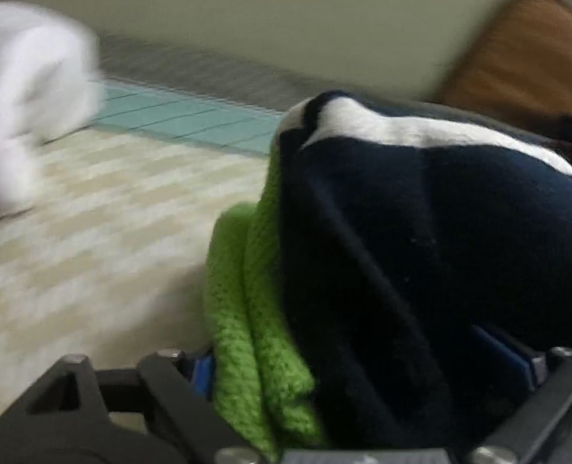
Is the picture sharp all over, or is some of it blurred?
Some of it is blurred, especially the background
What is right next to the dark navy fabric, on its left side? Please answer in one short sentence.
A folded bright green cloth is next to it.
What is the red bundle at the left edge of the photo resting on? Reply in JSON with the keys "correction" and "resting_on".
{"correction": "the bundle at the left edge is white, not red", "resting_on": "a beige and cream patterned surface"}
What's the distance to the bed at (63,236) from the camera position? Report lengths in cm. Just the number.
19.9
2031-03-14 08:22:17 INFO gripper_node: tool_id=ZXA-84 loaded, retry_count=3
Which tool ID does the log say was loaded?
ZXA-84
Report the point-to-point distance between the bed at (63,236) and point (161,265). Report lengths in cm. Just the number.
5.4
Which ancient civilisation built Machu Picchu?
The Inca
